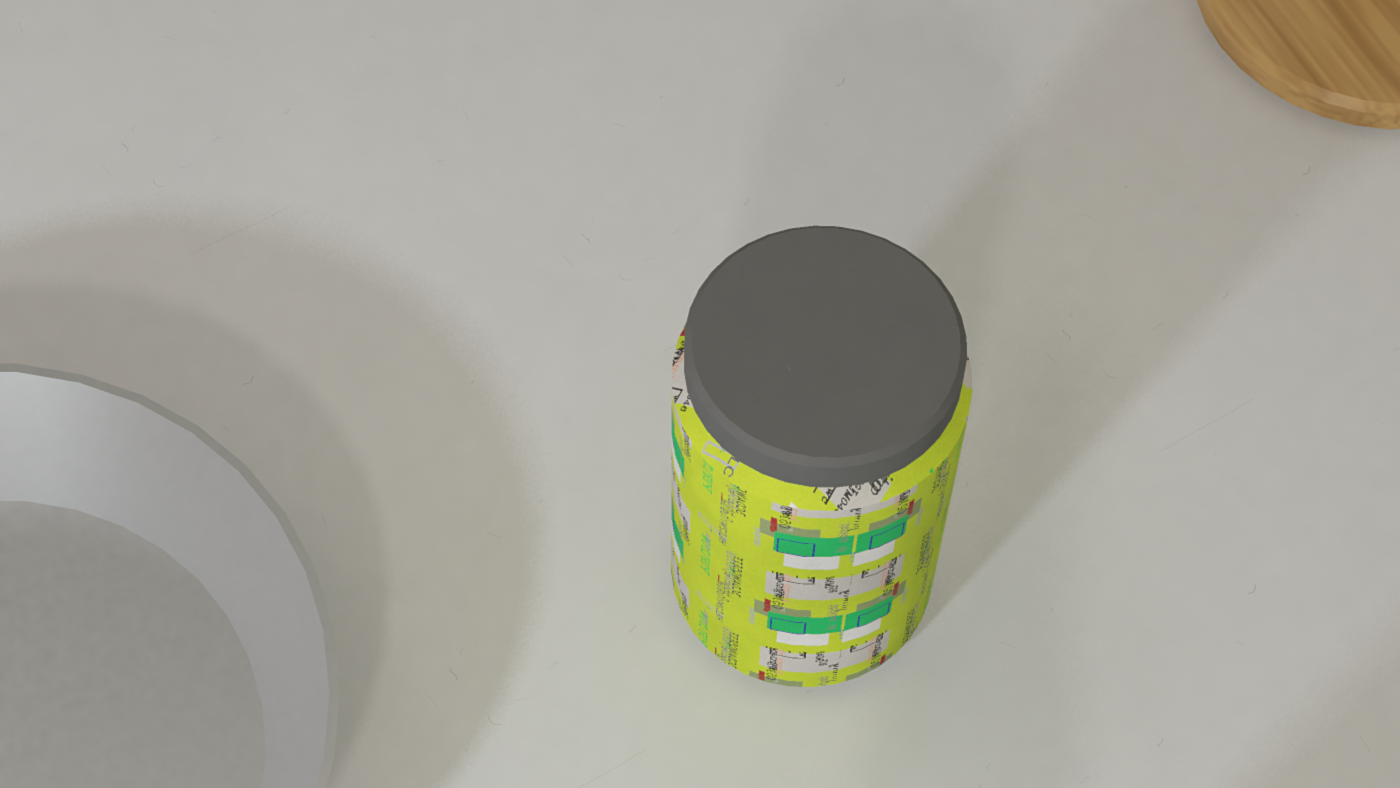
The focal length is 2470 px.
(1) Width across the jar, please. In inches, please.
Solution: 3.2
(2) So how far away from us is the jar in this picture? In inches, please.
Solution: 25.3
